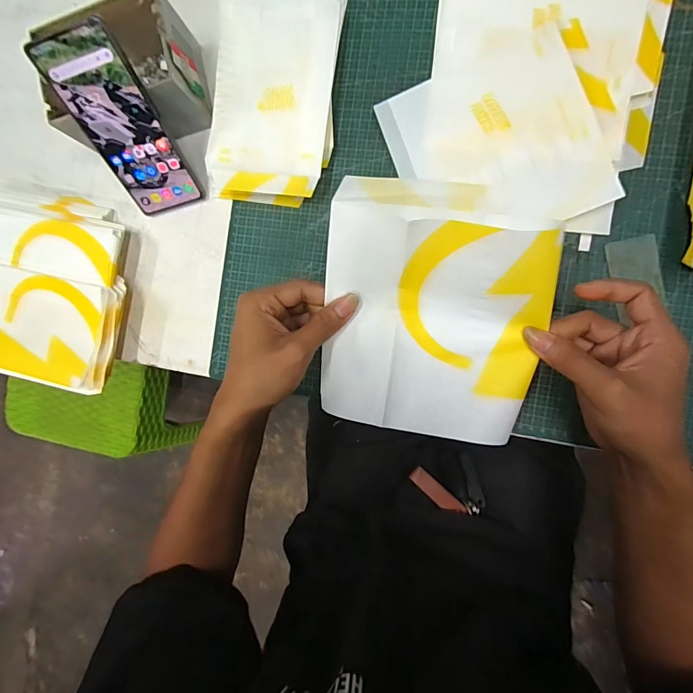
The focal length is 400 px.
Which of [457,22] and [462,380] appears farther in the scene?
[457,22]

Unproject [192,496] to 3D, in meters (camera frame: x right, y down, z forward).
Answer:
(-0.130, 0.126, 0.336)

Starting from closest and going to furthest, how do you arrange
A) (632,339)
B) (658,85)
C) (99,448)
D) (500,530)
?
(632,339) < (658,85) < (500,530) < (99,448)

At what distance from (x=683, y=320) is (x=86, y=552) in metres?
1.758

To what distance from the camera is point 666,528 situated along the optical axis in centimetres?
29.2

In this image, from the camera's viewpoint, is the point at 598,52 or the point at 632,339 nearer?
the point at 632,339

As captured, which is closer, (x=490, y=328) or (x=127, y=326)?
(x=490, y=328)

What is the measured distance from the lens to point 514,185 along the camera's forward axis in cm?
36.7

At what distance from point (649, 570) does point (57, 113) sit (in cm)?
66.0

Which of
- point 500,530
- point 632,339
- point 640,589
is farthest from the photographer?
point 500,530

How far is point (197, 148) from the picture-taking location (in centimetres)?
44.7

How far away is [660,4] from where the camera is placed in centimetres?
34.6

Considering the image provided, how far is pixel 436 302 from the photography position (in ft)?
1.008

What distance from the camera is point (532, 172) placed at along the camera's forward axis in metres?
0.365

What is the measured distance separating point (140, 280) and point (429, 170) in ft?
1.115

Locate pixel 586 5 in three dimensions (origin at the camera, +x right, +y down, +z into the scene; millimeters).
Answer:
(214, -304, 356)

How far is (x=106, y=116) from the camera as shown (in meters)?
0.375

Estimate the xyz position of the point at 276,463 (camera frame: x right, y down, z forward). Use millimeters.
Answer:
(-207, 345, 1176)

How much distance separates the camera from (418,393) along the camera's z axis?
31.7 centimetres

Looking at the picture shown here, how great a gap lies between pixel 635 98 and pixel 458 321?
0.268m

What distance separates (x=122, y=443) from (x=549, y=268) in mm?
736

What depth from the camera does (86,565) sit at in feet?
4.659

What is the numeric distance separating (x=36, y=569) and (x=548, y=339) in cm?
187.5
